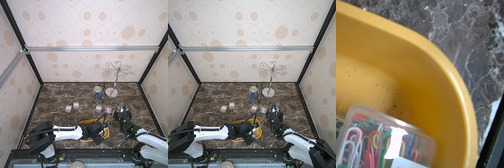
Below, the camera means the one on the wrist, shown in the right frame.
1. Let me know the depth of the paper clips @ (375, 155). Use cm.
about 8.4 cm
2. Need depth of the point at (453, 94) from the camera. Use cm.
about 9.0 cm
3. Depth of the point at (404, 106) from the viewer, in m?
about 0.140 m
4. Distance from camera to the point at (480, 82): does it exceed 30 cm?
no
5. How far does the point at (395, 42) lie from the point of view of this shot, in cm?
about 8.5 cm
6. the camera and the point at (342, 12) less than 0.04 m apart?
no
